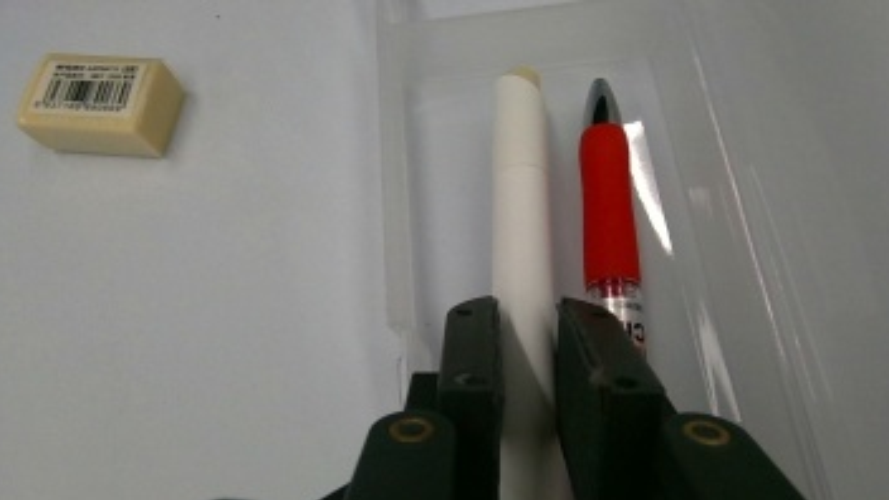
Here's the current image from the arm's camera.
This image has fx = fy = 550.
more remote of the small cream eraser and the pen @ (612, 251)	The small cream eraser
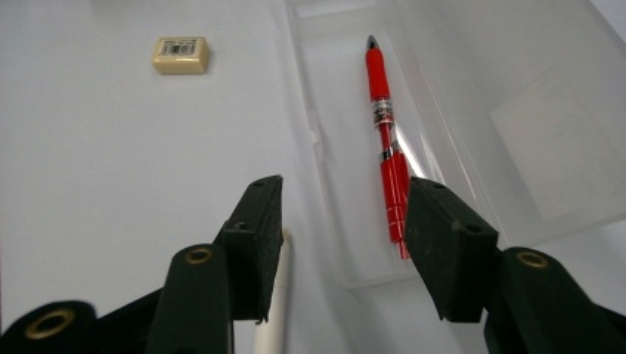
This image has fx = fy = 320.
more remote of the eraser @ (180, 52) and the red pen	The eraser
